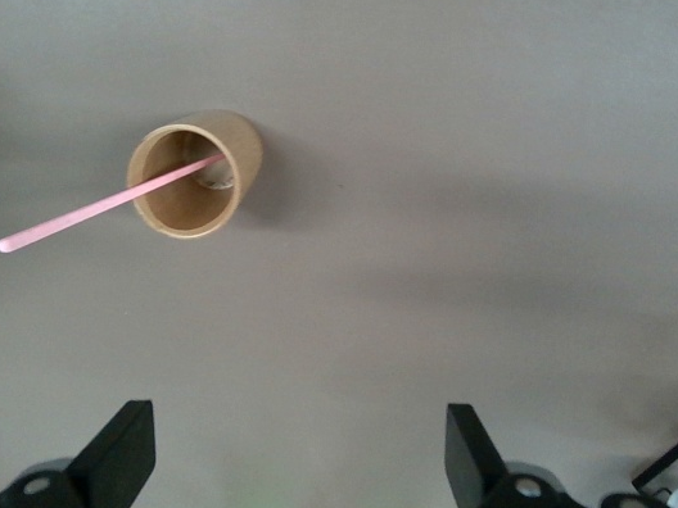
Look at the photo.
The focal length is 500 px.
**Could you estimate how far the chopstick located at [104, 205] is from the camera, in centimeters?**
30.6cm

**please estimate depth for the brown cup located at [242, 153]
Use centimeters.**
37.2cm

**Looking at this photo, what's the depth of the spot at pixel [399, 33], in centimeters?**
43.1cm

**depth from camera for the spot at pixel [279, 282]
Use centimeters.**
51.7cm

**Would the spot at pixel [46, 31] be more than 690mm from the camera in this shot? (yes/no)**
no

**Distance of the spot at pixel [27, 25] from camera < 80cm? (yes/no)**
yes

